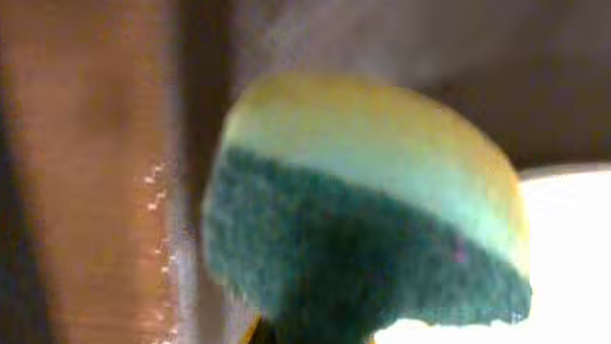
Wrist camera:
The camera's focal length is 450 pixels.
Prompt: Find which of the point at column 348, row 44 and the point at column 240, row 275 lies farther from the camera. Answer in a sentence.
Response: Comparing how far the point at column 348, row 44 and the point at column 240, row 275 are from the camera, the farther is the point at column 348, row 44.

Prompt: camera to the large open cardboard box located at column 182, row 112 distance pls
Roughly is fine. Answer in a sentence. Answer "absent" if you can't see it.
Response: absent

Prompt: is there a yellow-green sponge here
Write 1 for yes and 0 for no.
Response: 1

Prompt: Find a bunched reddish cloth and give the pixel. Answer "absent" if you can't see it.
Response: absent

